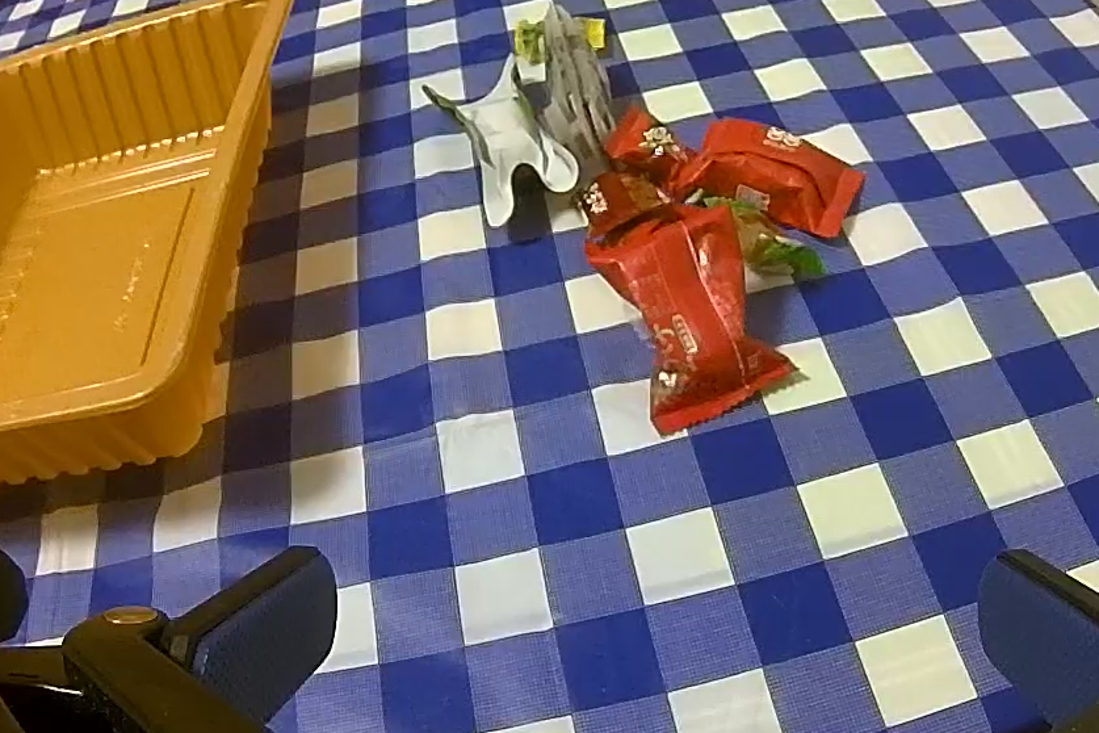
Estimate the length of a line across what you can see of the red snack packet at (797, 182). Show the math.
Physical size: about 6.4 cm
Edge pixels: (703, 146), (852, 204)
Size in pixels = sqrt((852 - 703)^2 + (204 - 146)^2) = 160 px
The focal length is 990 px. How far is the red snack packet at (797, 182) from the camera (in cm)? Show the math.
Depth = focal length * physical size / size in pixels = 990 * 6.4 / 160 = 39.6 cm
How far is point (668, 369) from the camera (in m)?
0.323
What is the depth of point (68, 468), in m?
0.320
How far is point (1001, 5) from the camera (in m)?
0.485
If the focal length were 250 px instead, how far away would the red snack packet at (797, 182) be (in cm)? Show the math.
Depth = focal length * physical size / size in pixels = 250 * 6.4 / 160 = 10.0 cm
